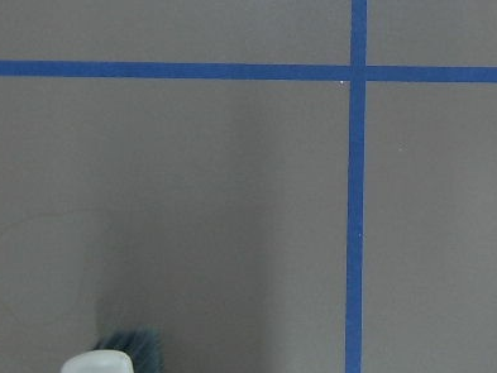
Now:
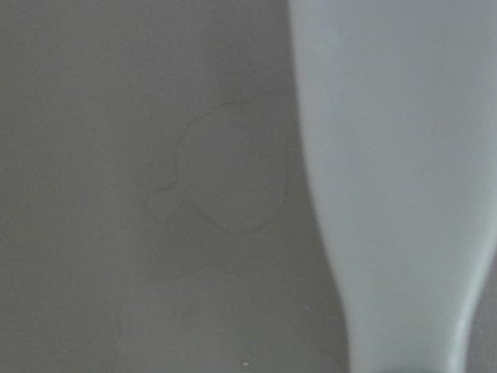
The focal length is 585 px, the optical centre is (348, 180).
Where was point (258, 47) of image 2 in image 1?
[76, 172]
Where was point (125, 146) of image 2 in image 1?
out of view
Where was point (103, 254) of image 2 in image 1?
out of view
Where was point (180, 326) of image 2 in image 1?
out of view
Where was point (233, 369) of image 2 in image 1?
out of view
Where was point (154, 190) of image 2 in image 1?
out of view
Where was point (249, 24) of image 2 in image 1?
[71, 153]
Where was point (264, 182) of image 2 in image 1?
[62, 284]
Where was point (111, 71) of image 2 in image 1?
out of view
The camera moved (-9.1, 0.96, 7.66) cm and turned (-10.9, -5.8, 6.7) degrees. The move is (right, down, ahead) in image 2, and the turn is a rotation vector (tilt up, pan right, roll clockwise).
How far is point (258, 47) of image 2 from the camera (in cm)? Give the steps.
Match in image 1: (76, 172)
Lens distortion: small
Without the rotation = (76, 172) rotated by (10.9, 5.8, -6.7) degrees = (136, 90)
Shift in x = 136 - 258 = -122 px
Pixels from centre = 136 - 348 = -212 px
Depth = (focal length * move right - pixels from centre * move ahead) / shift = (585 * (-9.1) - (-212) * 7.66) / (-122) = (-5323.5 - (-1623.92)) / (-122) = -3699.58 / (-122) = 30.3 cm
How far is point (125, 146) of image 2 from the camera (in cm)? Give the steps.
Match in image 1: out of view, so can't triangulate
Depth ≈ 31.5 cm
